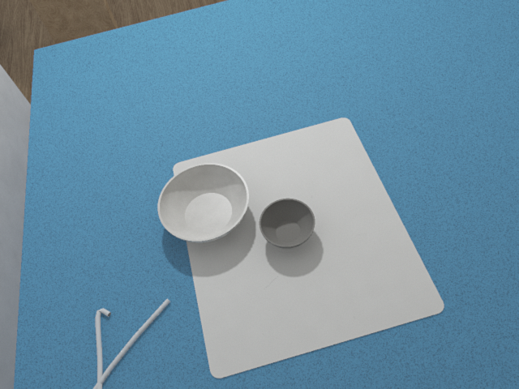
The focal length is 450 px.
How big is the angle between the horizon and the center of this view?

56 degrees

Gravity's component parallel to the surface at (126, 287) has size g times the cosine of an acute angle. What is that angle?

90 degrees

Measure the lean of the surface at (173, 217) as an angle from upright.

44 degrees

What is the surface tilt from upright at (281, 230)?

90 degrees

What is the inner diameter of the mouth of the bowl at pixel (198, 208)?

135 mm

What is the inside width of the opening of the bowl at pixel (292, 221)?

77 mm

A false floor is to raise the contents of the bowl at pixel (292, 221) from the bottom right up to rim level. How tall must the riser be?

30 mm

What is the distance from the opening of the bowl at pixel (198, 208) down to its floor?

39 mm

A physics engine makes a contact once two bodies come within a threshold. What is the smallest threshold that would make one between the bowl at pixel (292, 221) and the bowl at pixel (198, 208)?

23 mm

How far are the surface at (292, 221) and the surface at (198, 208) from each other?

154 mm

